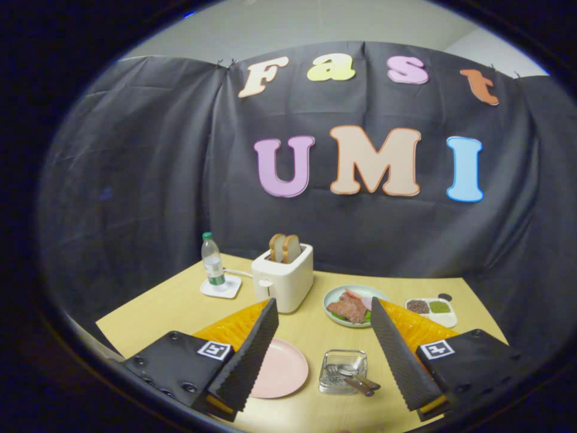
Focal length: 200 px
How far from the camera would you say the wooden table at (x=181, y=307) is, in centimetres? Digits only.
50.7

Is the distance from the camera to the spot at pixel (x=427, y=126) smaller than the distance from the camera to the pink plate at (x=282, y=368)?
No

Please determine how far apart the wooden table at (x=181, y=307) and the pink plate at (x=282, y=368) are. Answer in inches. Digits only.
15.5

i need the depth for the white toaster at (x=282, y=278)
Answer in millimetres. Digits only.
480

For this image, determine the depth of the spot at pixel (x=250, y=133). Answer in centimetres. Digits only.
92.3

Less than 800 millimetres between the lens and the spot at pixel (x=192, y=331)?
Yes

